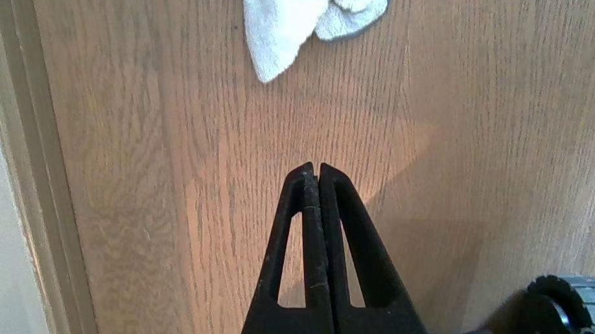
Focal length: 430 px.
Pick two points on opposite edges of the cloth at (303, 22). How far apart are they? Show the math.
True span ≈ 12.9 cm
Edges: (244, 22), (374, 22)
Apparent span = 374 - 244 = 130 px
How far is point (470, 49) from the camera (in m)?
0.432
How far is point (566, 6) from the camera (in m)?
0.412
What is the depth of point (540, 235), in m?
0.520
